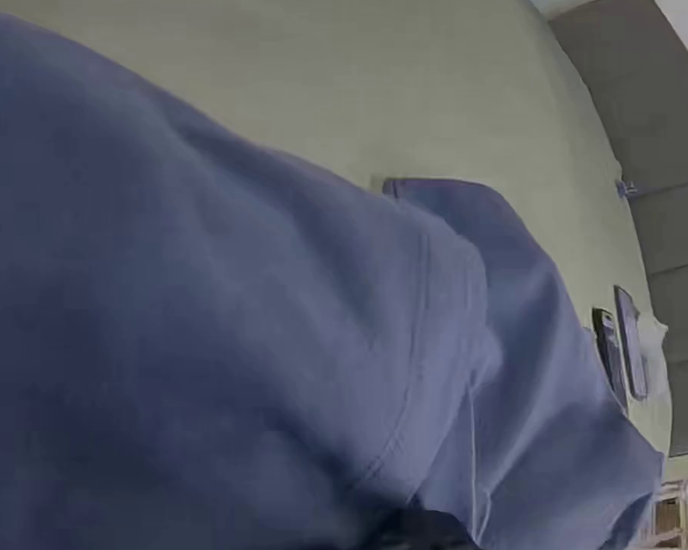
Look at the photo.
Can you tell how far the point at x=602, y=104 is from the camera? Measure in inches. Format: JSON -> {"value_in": 31.0}
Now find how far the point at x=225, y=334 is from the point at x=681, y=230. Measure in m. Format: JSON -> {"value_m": 0.815}
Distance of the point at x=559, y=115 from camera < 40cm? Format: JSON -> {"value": false}
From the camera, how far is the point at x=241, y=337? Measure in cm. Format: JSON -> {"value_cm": 10.3}
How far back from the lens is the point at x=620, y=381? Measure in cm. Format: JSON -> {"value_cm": 41.1}
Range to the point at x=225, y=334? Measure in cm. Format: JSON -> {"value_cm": 10.1}
